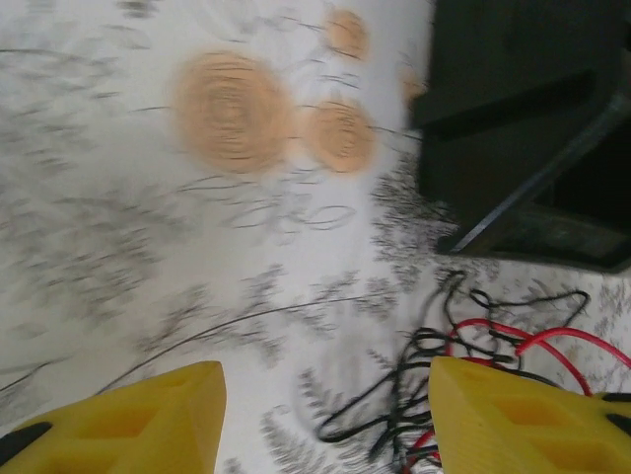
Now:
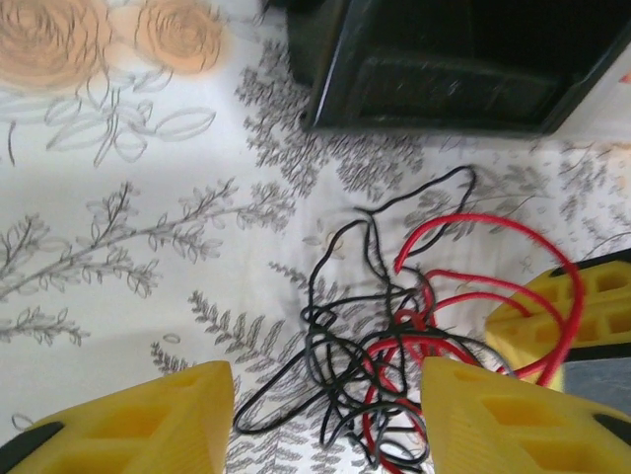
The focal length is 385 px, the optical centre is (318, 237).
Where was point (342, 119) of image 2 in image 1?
[476, 252]
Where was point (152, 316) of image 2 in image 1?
[272, 386]
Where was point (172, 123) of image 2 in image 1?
[321, 216]
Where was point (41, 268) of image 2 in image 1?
[199, 332]
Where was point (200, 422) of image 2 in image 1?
on the gripper
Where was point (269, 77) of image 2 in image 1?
[400, 183]
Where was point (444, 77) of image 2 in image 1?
[557, 227]
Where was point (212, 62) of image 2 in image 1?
[359, 165]
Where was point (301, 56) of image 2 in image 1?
[427, 169]
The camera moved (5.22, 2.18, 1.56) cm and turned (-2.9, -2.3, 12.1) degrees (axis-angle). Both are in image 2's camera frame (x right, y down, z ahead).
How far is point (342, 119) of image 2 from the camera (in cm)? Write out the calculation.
Same point in image 1: (476, 252)
Lens distortion: small
With the camera's turn undone = (476, 252) rotated by (2.9, 2.3, -12.1) degrees = (492, 197)
Shift in x = 492 - 342 = 150 px
Pixels from centre = 492 - 318 = 174 px
Depth = (focal length * move right - pixels from centre * move ahead) / shift = (385 * 5.22 - 174 * 1.56) / 150 = (2009.7 - 271.44) / 150 = 1738.26 / 150 = 11.6 cm
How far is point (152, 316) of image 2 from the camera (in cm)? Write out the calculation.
Same point in image 1: (272, 386)
Lens distortion: small
With the camera's turn undone = (272, 386) rotated by (2.9, 2.3, -12.1) degrees = (318, 368)
Shift in x = 318 - 152 = 166 px
Pixels from centre = 318 - 318 = 0 px
Depth = (focal length * move right - pixels from centre * move ahead) / shift = (385 * 5.22 - 0 * 1.56) / 166 = (2009.7 - 0) / 166 = 2009.7 / 166 = 12.1 cm
